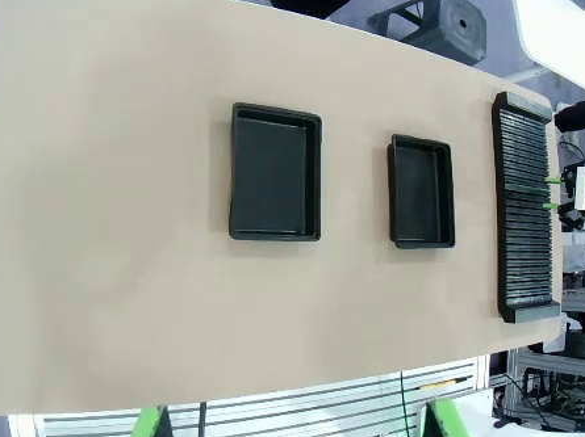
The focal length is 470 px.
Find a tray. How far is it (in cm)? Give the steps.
Position in the image: (276, 142)
Edge pixels: (233, 171), (320, 172)
Span in pixels = sqrt((320 - 233)^2 + (172 - 171)^2) = 87 px
Real span ≈ 12.8 cm
Distance from the camera = focal length * real span / span in pixels = 470 * 12.8 / 87 = 69.1 cm
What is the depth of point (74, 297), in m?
0.553
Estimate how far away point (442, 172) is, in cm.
82.1
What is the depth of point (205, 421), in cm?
78.0
